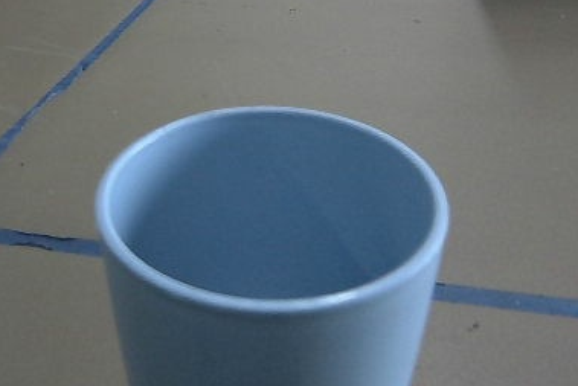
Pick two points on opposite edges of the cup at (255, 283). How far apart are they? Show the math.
Real size ≈ 6.9 cm
Edge pixels: (109, 283), (433, 283)
Size in pixels = 433 - 109 = 324 px
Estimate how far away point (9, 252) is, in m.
0.31
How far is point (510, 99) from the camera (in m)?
0.44
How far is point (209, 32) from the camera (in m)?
0.54
